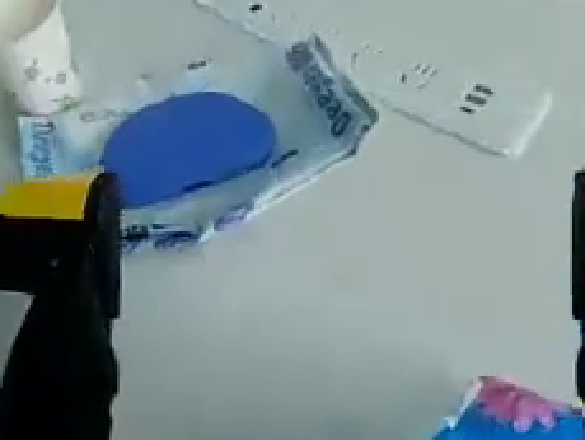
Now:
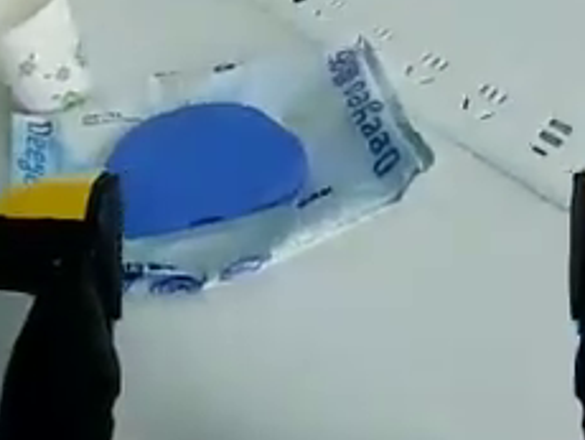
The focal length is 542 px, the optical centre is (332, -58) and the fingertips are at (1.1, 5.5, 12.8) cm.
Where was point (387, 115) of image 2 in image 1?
[338, 88]
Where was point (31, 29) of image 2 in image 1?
[33, 40]
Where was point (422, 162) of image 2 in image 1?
[368, 120]
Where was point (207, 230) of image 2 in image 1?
[198, 193]
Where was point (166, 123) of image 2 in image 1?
[153, 113]
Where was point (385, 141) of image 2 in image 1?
[338, 108]
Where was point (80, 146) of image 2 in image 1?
[80, 138]
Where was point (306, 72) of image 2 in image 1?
[267, 63]
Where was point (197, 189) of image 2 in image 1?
[186, 161]
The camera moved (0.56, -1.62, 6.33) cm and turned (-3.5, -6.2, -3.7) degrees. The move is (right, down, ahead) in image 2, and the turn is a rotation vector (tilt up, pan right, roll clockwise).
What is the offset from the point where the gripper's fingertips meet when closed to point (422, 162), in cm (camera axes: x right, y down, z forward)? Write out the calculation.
In image 1: (368, 120)
Lens distortion: too large to triangulate
Depth ≈ 22.1 cm
Right of the camera ≈ 3.9 cm
Down from the camera ≈ 9.7 cm
Offset = (right, down, depth) - fingertips = (3.9, 9.7, 22.1) - (1.1, 5.5, 12.8) = (2.8, 4.2, 9.3) cm
If I closed now, would that point be between the fingertips? no
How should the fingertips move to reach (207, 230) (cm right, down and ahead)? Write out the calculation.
In image 1: (198, 193)
Lens distortion: too large to triangulate
Depth ≈ 21.6 cm
Right of the camera ≈ -5.7 cm
Down from the camera ≈ 13.1 cm
Offset = (right, down, depth) - fingertips = (-5.7, 13.1, 21.6) - (1.1, 5.5, 12.8) = (-6.8, 7.6, 8.8) cm
If I closed now, would that point be between the fingertips? no
